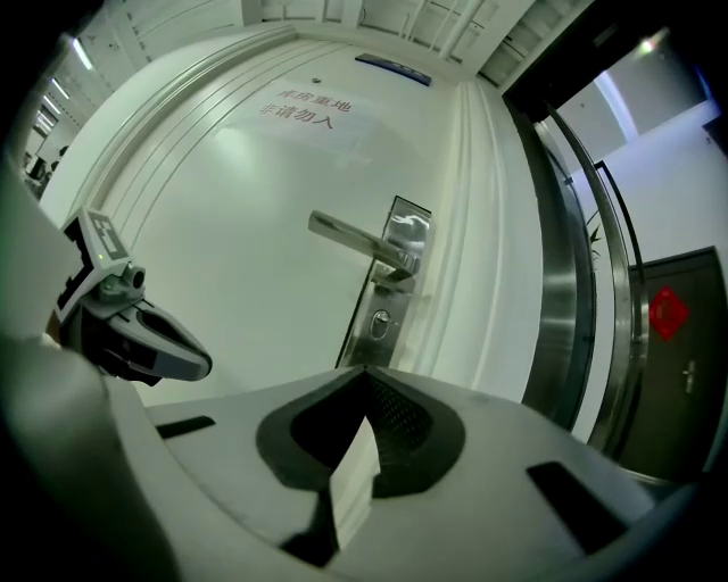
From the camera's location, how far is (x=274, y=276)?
21.9 cm

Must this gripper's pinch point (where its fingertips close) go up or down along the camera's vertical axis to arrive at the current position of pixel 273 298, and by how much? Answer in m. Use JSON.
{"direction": "up", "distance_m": 0.038}

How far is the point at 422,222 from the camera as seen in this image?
10.41 inches

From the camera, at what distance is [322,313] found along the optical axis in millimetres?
226

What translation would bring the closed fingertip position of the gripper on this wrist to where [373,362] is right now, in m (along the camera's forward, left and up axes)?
(0.114, -0.020, -0.047)

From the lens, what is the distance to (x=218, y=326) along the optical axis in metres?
0.193

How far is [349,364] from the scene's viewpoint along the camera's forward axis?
21.6 centimetres

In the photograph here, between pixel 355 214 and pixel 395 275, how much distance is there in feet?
0.374

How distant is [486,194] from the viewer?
254 mm

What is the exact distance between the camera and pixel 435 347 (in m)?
0.215

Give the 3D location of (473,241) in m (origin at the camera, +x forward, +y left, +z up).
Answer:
(0.239, -0.172, 0.072)

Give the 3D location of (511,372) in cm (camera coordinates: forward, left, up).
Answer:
(23.9, -26.9, -15.5)

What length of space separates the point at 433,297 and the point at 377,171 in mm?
235

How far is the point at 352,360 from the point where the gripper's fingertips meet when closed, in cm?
12.0

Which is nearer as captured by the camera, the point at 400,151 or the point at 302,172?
the point at 302,172

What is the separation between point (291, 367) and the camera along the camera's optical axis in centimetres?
20.8

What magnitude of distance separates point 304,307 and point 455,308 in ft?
0.680

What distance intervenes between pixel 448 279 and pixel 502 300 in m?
0.099

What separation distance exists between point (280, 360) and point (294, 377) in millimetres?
30

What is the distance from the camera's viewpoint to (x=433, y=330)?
222 mm

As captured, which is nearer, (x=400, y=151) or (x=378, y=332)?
(x=378, y=332)

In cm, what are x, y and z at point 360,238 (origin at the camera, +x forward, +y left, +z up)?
(17.2, 0.4, 5.1)

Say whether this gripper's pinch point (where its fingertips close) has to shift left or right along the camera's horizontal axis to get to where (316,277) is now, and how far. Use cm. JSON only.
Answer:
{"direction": "left", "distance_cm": 5.8}

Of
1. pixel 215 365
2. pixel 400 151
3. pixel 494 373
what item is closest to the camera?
pixel 215 365

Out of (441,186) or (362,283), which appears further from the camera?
(441,186)

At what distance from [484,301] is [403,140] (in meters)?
0.352

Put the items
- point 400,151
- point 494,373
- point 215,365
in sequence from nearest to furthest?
point 215,365
point 494,373
point 400,151
